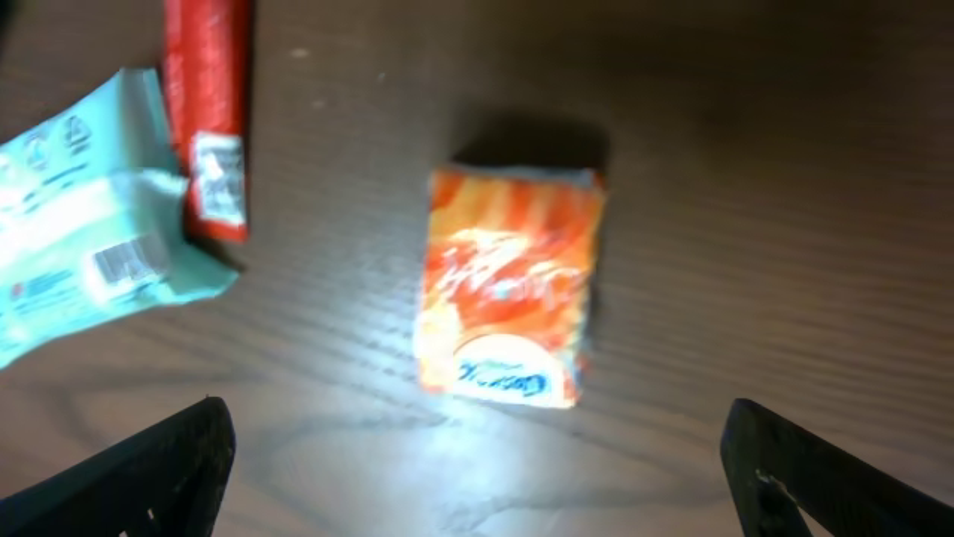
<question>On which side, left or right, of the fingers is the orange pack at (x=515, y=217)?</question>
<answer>Right.</answer>
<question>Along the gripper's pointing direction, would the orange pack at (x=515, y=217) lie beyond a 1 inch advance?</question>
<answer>Yep.</answer>
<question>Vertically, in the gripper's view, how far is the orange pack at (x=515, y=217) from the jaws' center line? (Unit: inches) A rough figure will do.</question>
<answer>Up 1 inch.</answer>
